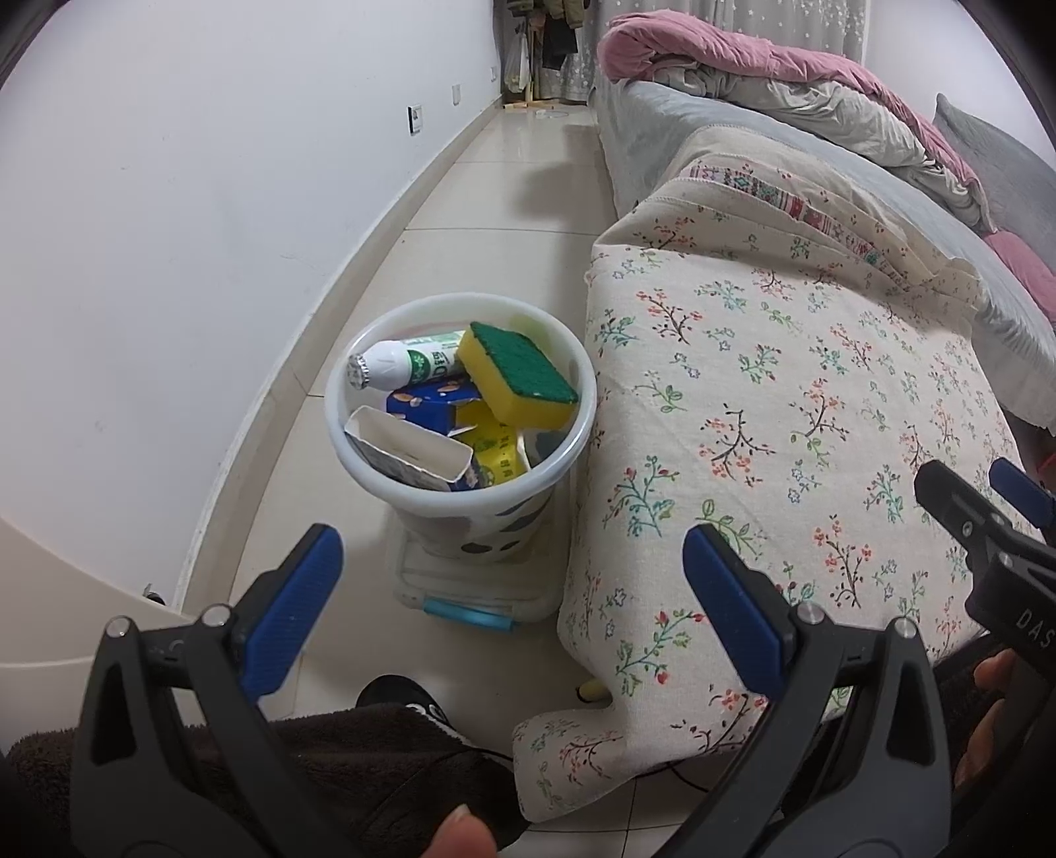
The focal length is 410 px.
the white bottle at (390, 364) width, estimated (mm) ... 32
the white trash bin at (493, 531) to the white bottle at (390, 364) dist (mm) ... 143
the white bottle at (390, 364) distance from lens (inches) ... 10.7
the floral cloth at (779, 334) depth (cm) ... 28.0
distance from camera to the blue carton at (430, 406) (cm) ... 27.8
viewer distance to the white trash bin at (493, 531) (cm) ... 29.5
